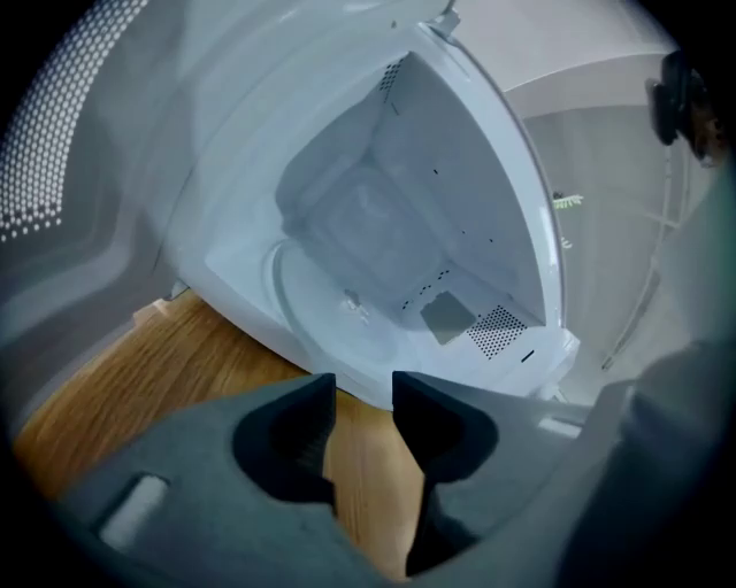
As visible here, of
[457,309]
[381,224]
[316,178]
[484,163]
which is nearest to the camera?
[484,163]

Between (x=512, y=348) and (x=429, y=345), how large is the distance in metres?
0.123

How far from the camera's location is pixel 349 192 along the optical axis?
11.36 inches

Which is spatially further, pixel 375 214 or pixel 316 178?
pixel 375 214

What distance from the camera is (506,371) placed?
0.170 m

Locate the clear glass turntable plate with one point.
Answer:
[327,288]

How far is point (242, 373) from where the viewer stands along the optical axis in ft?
0.325

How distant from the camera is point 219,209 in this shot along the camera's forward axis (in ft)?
0.232

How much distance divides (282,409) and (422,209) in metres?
0.327

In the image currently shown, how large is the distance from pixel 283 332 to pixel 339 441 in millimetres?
103

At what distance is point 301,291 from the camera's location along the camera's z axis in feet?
0.497

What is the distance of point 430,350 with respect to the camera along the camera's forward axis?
253mm

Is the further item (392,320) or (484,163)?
(392,320)

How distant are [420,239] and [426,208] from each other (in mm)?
73

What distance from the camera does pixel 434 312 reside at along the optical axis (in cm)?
30.2

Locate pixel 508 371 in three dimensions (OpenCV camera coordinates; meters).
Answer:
(0.179, 0.103, 0.171)

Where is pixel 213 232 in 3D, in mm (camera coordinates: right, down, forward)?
(-89, -33, 78)

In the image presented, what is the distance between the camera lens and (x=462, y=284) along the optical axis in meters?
0.294
